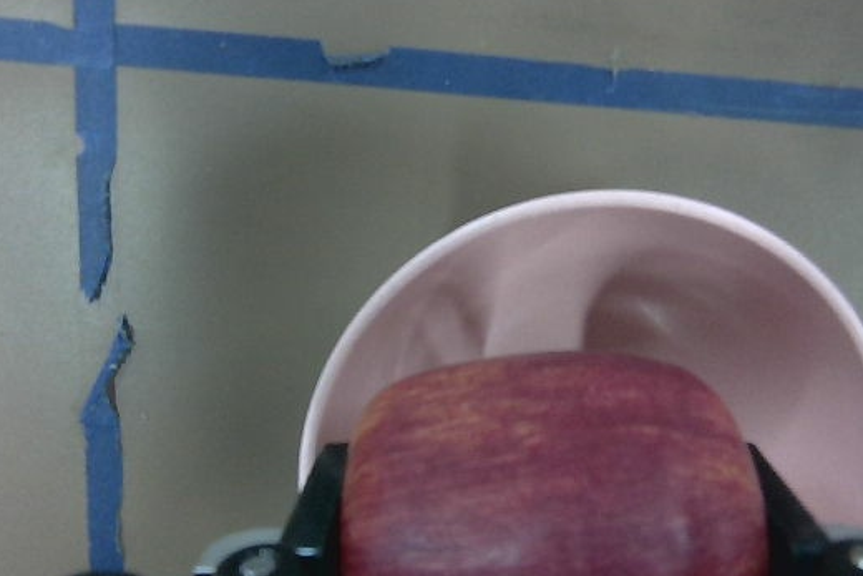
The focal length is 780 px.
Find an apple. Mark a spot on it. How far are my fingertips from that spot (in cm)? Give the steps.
Where the fingertips would meet: pixel (537, 482), depth ≈ 15.9 cm
Apple: pixel (555, 530), depth ≈ 11.0 cm
Forward = object depth - fingertip depth = 11.0 - 15.9 = -4.9 cm
Right of the fingertips ≈ -0.1 cm
Down from the fingertips ≈ -0.5 cm
Total distance = √(forward² + right² + down²) = √((-4.9)² + (-0.1)² + (-0.5)²) = 4.9 cm
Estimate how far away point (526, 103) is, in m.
0.19
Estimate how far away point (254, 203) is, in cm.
19.6
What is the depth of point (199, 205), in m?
0.20
